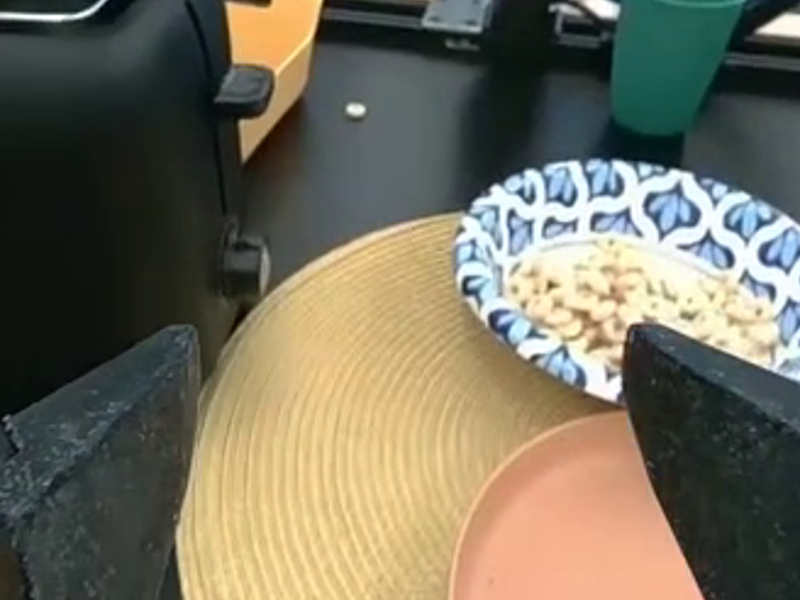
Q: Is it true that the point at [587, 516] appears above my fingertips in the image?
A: No.
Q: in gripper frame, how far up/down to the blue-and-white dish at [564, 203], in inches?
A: Move 3 inches down.
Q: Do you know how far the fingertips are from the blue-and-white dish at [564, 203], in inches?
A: 14 inches from the fingertips.
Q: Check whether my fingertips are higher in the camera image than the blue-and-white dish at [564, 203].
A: No.
